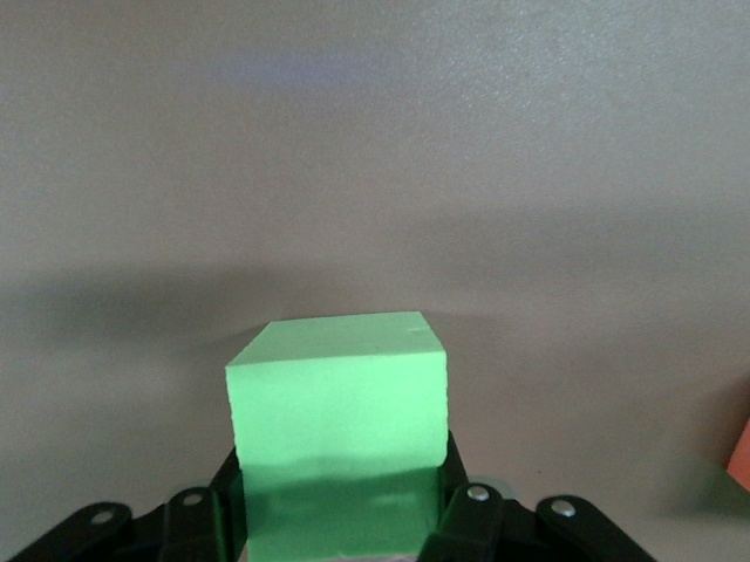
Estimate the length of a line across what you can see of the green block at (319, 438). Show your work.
Physical size ~ 5.7 cm
Edges: (236, 445), (446, 429)
Size in the image = sqrt((446 - 236)**2 + (445 - 429)**2) = 211 px
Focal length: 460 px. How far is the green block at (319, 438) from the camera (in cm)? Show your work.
Depth = focal length * physical size / size in the image = 460 * 5.7 / 211 = 12.4 cm
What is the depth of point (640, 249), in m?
0.185
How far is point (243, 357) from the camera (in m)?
0.126
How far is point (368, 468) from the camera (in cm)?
12.2
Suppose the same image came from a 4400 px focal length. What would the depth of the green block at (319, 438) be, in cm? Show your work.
Depth = focal length * physical size / size in the image = 4400 * 5.7 / 211 = 118.9 cm
